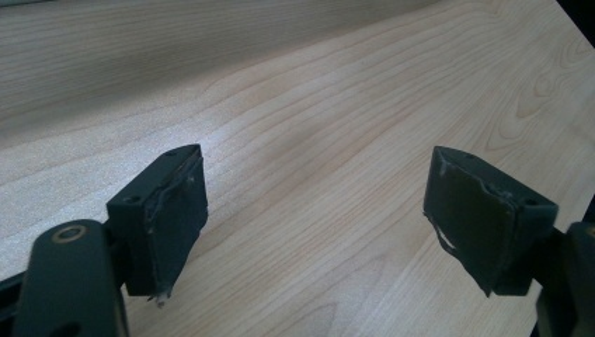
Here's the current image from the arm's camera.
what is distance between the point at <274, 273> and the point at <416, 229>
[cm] approx. 9.2cm
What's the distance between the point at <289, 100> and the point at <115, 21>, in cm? approx. 9.6cm
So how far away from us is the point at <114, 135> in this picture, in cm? approx. 13.2cm
